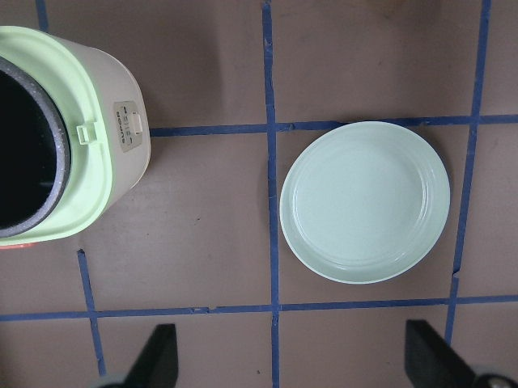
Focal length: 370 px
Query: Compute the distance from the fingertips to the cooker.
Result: 20.1 cm in a straight line.
